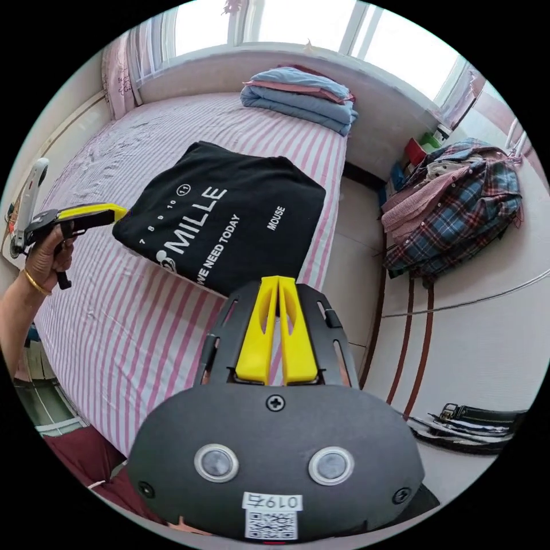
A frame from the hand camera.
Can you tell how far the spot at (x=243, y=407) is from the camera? 4.2 cm.
